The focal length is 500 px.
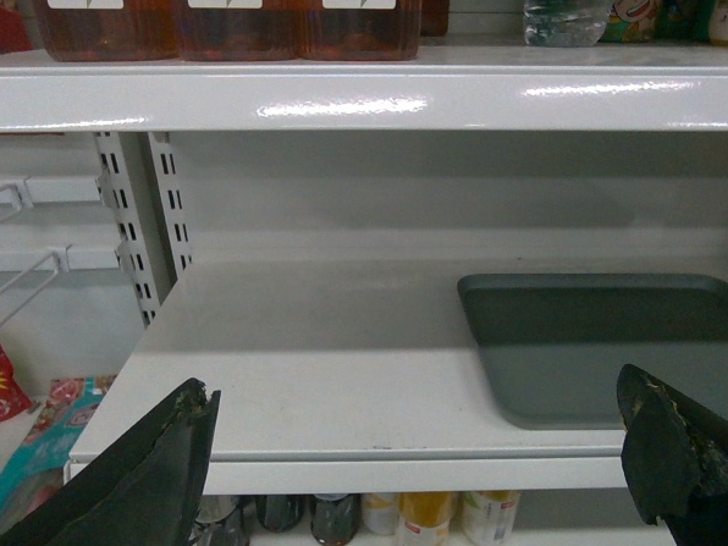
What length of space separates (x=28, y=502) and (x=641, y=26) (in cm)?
81.4

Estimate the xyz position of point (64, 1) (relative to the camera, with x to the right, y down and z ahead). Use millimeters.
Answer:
(-164, -149, 272)

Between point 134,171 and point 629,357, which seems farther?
point 134,171

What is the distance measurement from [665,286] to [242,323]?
531 millimetres

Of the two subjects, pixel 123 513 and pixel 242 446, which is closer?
pixel 123 513

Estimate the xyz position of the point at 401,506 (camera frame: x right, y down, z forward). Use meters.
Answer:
(0.043, 0.266, 0.555)

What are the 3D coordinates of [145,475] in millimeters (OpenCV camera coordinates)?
(-33, 31, 75)

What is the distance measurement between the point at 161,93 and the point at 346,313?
367 millimetres

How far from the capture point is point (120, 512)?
0.227 feet

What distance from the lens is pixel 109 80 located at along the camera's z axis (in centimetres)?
24.4

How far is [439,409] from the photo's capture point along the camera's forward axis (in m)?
0.43

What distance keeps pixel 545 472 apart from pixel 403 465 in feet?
0.38

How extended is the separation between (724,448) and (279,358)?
45.8cm

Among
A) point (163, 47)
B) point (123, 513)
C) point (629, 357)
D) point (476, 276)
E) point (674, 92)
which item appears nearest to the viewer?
point (123, 513)

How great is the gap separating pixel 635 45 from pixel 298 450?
424 millimetres

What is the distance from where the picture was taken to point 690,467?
0.08 m

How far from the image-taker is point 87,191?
0.61 metres

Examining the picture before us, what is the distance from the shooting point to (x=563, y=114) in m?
0.25

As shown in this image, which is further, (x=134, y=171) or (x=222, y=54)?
(x=134, y=171)

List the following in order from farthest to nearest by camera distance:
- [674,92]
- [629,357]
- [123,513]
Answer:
[629,357] → [674,92] → [123,513]

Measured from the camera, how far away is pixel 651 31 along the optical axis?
1.445 feet

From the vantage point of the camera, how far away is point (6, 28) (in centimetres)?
47.8

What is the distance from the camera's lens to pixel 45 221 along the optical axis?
634 millimetres
